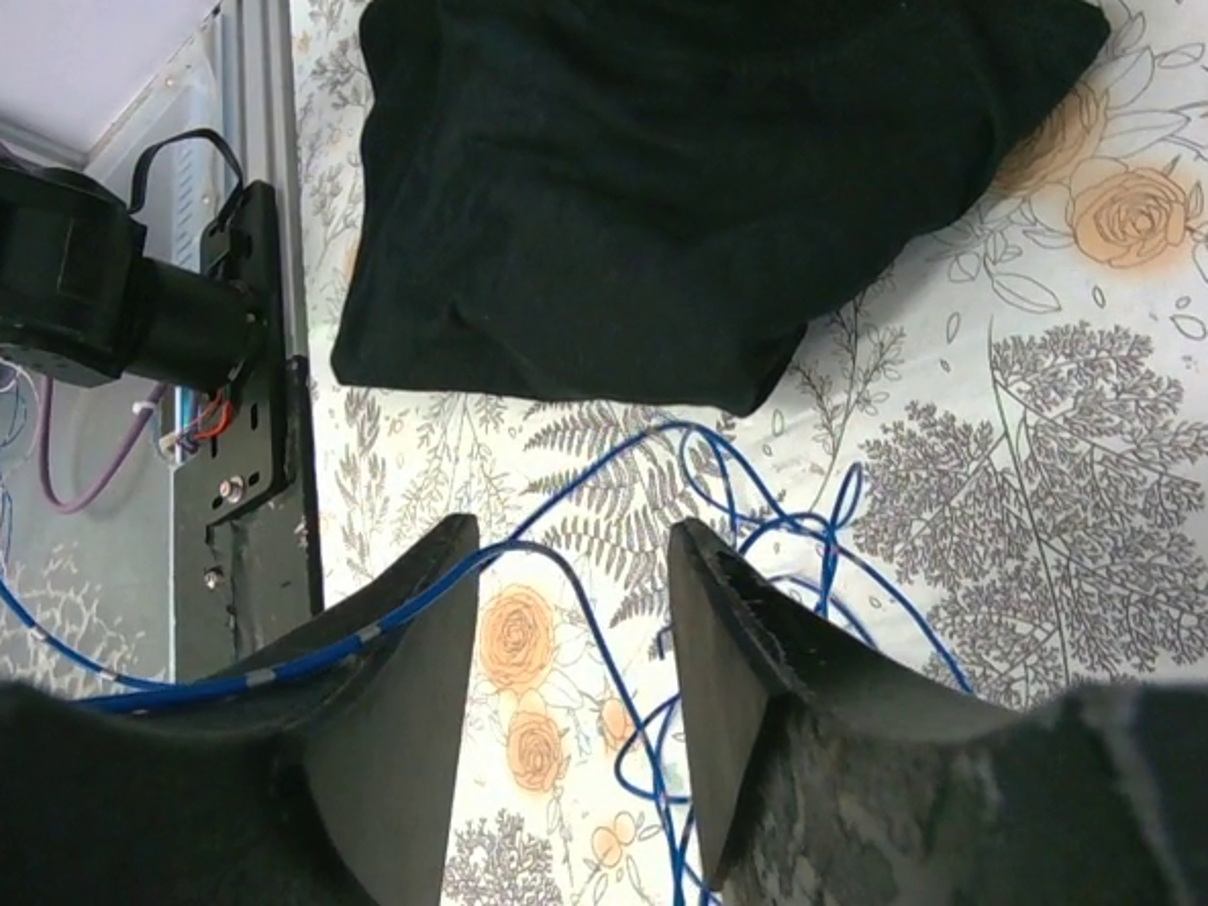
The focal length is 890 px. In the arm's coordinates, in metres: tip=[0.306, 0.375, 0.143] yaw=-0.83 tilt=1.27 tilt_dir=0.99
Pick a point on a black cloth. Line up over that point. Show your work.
Black cloth: at (668, 149)
Spot straight below the gripper: (876, 601)
Offset right in the image ~ -0.042 m
Offset up in the image ~ 0.150 m
Image right, in the arm's axes = (cos(yaw), sin(yaw)) = (cos(-0.83), sin(-0.83)) = (0.675, -0.738)
Image up, in the arm's axes = (-sin(yaw), cos(yaw)) = (0.738, 0.675)
Move = offset right * image right + offset up * image up = -0.042 * (0.675, -0.738) + 0.150 * (0.738, 0.675) = (0.082, 0.132) m
Target = tip + move = (0.306, 0.375) + (0.082, 0.132) = (0.388, 0.507) m
Distance to move = sqrt(0.082**2 + 0.132**2) = 0.155 m
Already lined up (within 0.02 m)? 0.155 >= 0.02, so no
